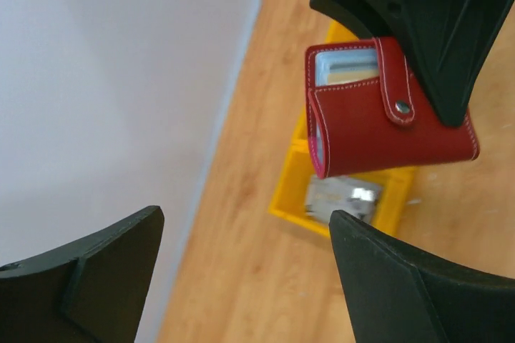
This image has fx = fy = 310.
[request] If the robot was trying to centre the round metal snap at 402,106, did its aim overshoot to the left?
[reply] Yes
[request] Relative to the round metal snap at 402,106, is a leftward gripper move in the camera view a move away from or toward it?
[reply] Away from
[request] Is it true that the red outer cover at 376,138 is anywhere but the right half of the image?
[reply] No
